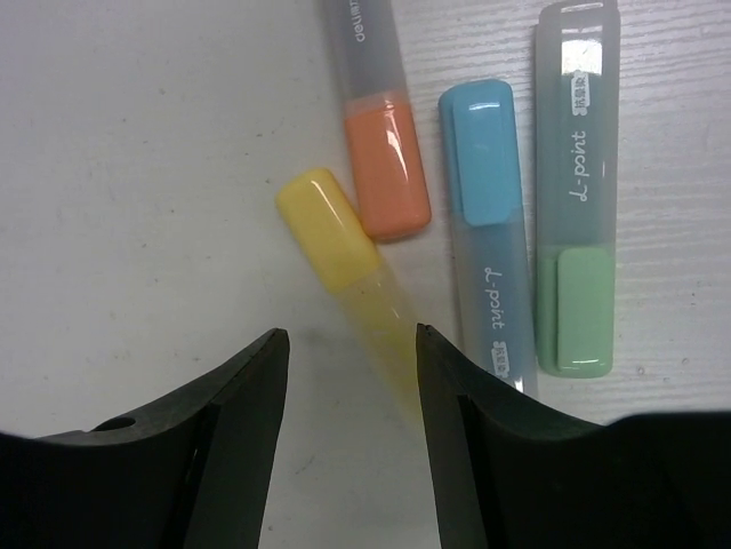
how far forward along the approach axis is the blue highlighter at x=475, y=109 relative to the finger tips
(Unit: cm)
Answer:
4.6
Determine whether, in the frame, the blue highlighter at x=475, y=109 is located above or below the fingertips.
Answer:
above
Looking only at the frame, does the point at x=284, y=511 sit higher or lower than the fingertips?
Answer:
lower
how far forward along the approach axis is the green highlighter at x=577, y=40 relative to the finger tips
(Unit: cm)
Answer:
5.9
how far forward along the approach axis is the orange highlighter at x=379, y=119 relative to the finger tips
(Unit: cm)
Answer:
5.0
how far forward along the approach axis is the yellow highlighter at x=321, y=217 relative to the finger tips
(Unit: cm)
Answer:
3.3
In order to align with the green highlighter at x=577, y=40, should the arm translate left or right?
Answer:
right
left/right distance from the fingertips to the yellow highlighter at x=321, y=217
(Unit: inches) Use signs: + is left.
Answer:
0.4
